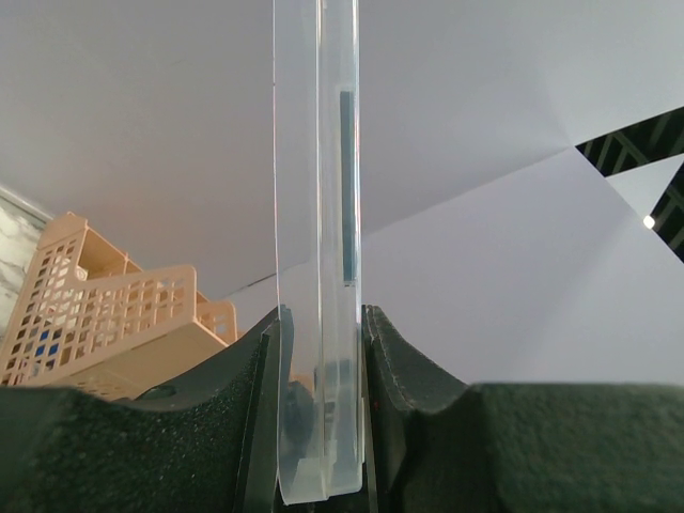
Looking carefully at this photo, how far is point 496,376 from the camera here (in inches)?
29.63

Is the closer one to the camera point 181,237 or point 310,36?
point 310,36

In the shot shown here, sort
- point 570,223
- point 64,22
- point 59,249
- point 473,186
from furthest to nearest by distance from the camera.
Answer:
point 473,186 → point 570,223 → point 59,249 → point 64,22

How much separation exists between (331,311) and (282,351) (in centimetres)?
1.8

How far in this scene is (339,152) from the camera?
11.7 centimetres

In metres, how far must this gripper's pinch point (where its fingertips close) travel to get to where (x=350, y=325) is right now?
0.03

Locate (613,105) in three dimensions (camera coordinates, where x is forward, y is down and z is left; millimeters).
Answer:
(836, -317, -541)

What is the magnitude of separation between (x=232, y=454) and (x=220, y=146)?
658 mm

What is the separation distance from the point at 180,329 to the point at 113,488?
0.41m

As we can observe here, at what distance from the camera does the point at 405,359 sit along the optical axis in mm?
93

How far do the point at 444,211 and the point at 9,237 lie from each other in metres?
0.78

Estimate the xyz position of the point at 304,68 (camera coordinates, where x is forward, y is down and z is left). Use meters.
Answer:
(0.115, -0.053, 0.012)

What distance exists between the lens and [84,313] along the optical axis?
0.48 metres

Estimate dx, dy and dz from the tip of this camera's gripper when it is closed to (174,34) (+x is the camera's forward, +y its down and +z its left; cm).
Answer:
(36.2, -29.8, 20.4)

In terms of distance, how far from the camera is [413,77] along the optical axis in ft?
2.12

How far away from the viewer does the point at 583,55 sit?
0.70 m

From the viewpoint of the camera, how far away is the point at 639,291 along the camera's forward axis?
30.04 inches

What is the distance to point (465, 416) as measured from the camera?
3.8cm

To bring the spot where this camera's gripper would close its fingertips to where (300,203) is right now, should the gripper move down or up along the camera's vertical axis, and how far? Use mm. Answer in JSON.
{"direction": "up", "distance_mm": 35}

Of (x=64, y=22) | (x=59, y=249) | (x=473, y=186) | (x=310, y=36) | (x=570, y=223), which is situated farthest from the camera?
(x=473, y=186)

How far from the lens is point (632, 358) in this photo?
2.339ft

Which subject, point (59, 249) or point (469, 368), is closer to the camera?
point (59, 249)

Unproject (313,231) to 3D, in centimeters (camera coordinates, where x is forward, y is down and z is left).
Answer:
(11.8, -0.9, 0.9)

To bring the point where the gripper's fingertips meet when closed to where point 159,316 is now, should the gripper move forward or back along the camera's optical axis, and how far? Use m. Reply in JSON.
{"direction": "forward", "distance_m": 0.296}

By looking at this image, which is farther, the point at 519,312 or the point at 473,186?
the point at 473,186

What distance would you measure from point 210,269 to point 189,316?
524 mm

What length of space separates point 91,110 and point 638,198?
1400mm
